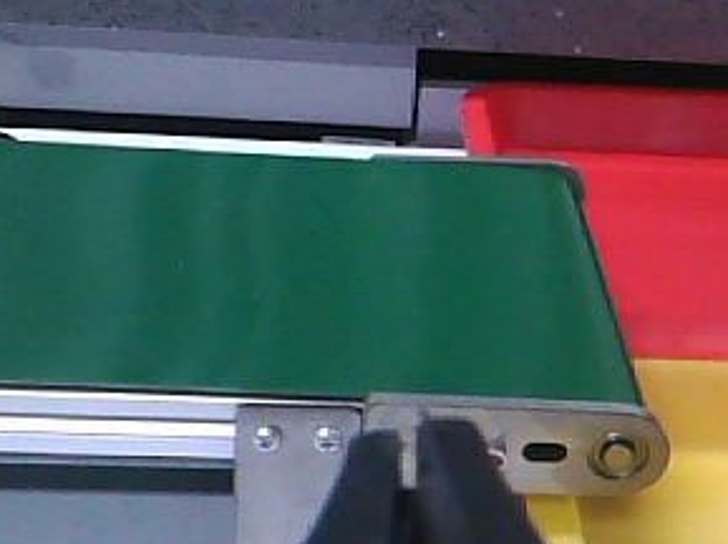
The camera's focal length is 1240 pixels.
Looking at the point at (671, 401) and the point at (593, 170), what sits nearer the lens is the point at (671, 401).
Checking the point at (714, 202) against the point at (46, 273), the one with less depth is the point at (46, 273).
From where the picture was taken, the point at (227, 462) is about 34 centimeters away.
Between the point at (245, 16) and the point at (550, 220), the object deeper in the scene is the point at (245, 16).
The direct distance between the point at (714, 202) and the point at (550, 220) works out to 20 centimeters.
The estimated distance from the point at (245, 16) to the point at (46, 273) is 26 centimeters.
